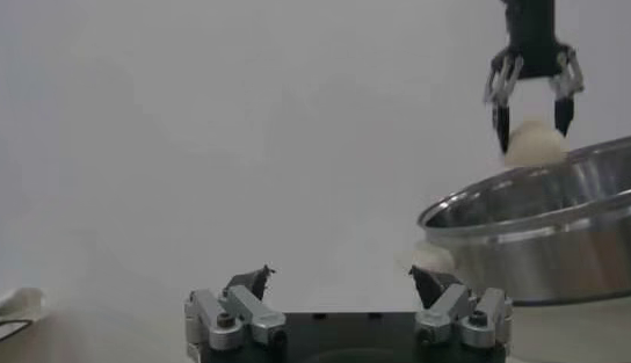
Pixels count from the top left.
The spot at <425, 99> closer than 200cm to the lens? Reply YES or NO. YES.
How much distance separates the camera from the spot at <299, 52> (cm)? Measured from the camera, the spot at <299, 52> is 67.7cm away.
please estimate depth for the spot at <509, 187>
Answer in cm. Relative to the camera, the spot at <509, 187> sits at a depth of 51.5cm.
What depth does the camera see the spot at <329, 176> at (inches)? Along the camera's viewing axis, the spot at <329, 176> is 27.2in out.
